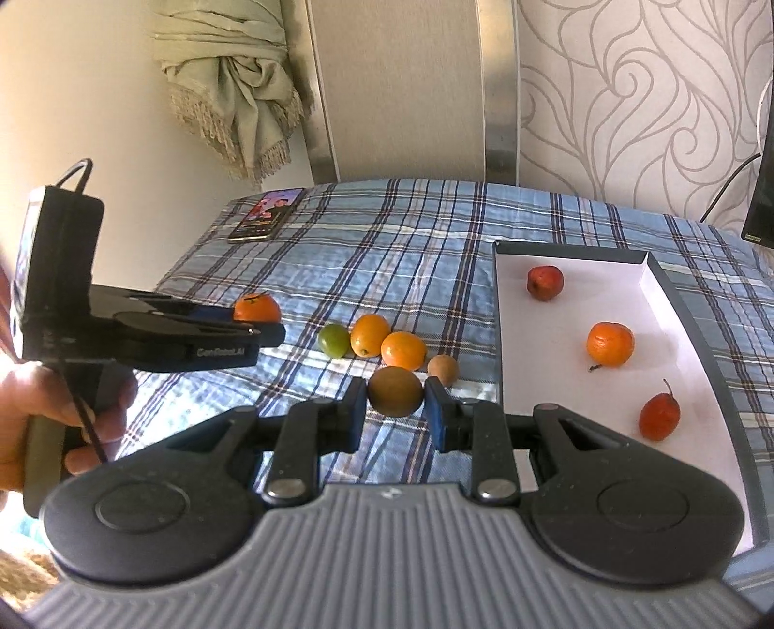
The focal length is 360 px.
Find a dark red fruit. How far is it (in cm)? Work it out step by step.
Location: (545, 282)
Edges: (545, 264), (545, 302)
Apparent span = 302 - 264 = 38 px
Physical span ~ 3.4 cm
Distance = focal length * physical span / apparent span = 360 * 3.4 / 38 = 32.2 cm
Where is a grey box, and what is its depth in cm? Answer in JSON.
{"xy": [677, 300], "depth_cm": 24.4}
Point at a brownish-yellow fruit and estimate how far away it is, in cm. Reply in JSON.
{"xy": [394, 391], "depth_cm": 13.3}
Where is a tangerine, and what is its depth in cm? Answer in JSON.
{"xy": [609, 343], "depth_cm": 23.1}
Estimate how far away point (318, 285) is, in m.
0.382
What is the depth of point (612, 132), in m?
0.483
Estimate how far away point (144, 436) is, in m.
0.230
